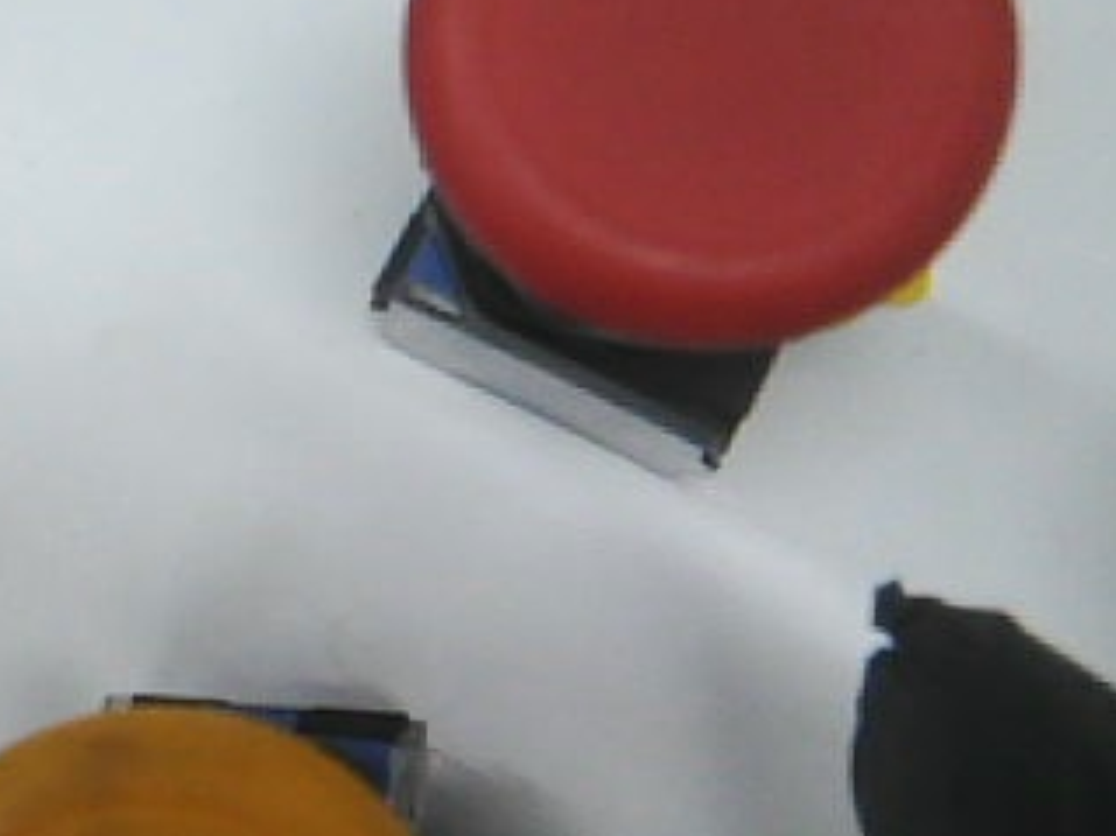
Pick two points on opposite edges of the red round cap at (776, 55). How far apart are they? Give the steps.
Actual size ~ 3.8 cm
Edge pixels: (407, 55), (1016, 55)
Size in pixels = 1016 - 407 = 609 px
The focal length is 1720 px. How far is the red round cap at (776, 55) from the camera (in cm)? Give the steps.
Distance from the camera = focal length * actual size / size in pixels = 1720 * 3.8 / 609 = 10.7 cm
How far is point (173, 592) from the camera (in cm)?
17.7
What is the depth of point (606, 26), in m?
0.109
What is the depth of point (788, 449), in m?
0.178
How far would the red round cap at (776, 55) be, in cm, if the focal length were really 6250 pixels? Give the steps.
Distance from the camera = focal length * actual size / size in pixels = 6250 * 3.8 / 609 = 39.0 cm
